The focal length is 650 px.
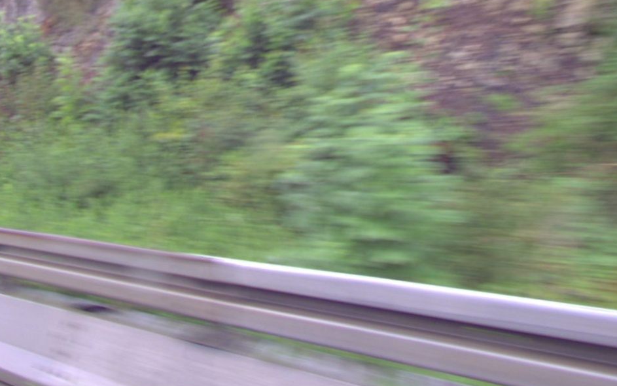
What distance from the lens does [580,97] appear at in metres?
6.46

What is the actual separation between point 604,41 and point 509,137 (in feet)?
4.42

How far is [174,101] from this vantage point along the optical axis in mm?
8340

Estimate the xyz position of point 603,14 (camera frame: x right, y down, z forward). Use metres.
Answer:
(3.19, -1.92, 7.64)

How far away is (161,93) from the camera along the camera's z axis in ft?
30.3

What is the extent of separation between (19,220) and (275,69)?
12.1 ft

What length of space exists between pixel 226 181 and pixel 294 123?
1.07m

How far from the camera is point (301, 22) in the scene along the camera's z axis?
28.3 ft

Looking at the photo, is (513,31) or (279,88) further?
(279,88)

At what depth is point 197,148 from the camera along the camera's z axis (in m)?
8.34

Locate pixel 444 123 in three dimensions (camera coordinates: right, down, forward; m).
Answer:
(1.48, -0.76, 7.58)

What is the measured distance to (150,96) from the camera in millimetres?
9150

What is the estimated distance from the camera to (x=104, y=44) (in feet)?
38.3

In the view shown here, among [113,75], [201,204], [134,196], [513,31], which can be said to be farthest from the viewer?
[113,75]

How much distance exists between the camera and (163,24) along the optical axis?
9.05 m

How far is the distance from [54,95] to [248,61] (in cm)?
375

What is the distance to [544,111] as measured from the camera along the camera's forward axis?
6.33 m

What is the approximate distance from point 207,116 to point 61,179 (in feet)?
6.32

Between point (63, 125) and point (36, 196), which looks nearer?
point (36, 196)

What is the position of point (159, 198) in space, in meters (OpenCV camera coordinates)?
(-1.62, 0.07, 6.93)

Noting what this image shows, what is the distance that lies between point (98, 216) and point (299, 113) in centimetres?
259

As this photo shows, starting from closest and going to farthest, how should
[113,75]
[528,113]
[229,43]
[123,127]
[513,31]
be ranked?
[528,113], [513,31], [229,43], [123,127], [113,75]

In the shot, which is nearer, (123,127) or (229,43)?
(229,43)
